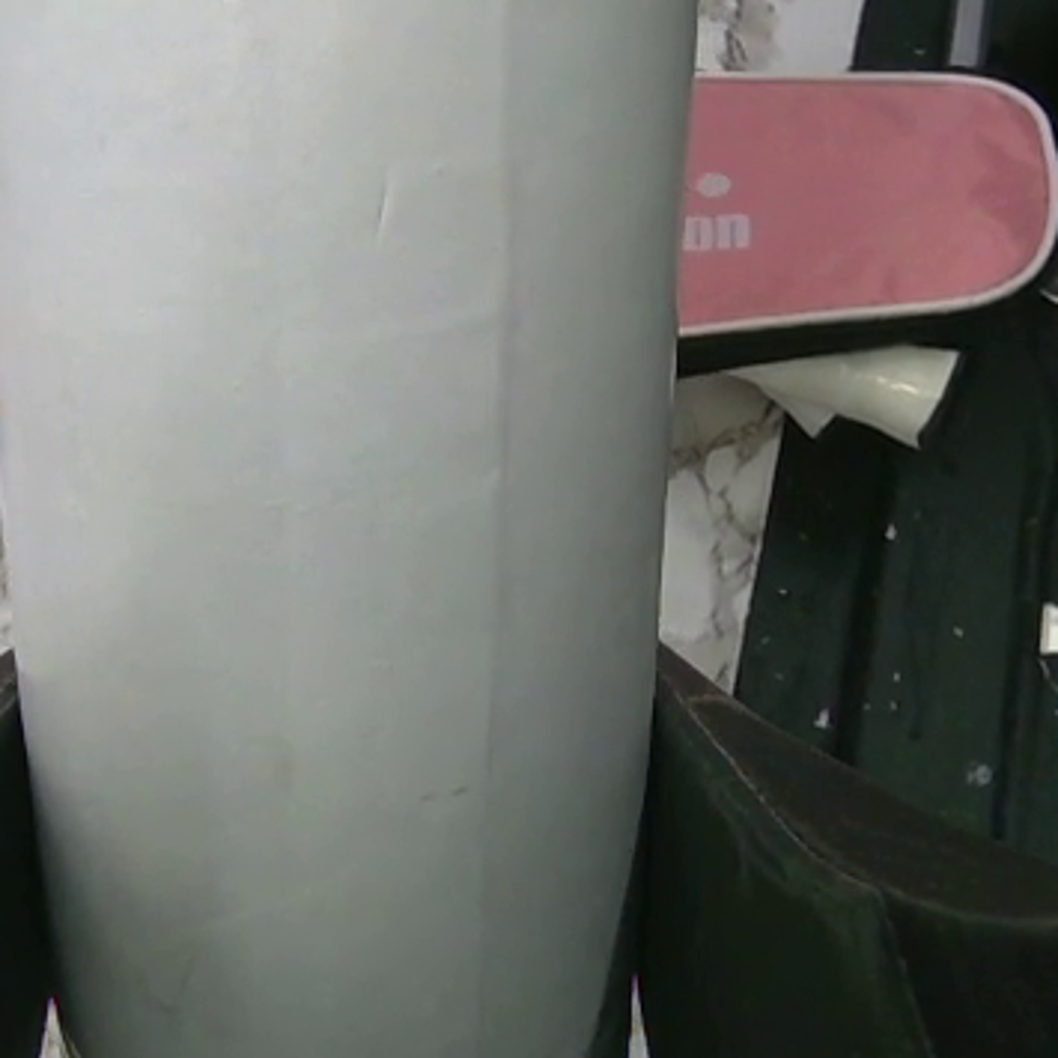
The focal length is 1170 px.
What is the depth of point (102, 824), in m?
0.096
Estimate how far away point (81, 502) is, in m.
0.089
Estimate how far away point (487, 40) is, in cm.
7.6
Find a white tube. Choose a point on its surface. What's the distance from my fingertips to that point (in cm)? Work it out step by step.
Where the fingertips would meet: at (351, 656), depth ≈ 14.9 cm
White tube: at (323, 55), depth ≈ 7.4 cm
Ahead = object depth − fingertip depth = 7.4 − 14.9 = -7.5 cm
Right of the fingertips ≈ 0.1 cm
Down from the fingertips ≈ -4.8 cm
Straight-line distance = √(ahead² + right² + down²) = √((-7.5)² + 0.1² + (-4.8)²) = 8.9 cm
